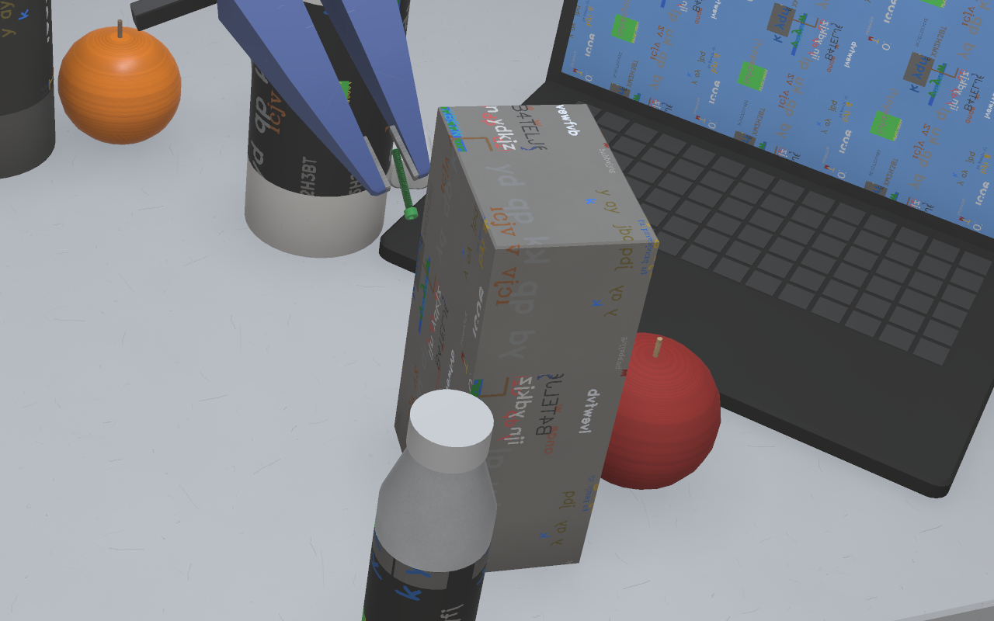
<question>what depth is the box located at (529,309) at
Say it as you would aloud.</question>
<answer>Twenty-five inches.</answer>
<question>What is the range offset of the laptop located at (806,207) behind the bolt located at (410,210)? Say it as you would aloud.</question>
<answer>Fifteen inches.</answer>
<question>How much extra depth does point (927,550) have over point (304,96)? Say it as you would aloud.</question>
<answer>Seven inches.</answer>
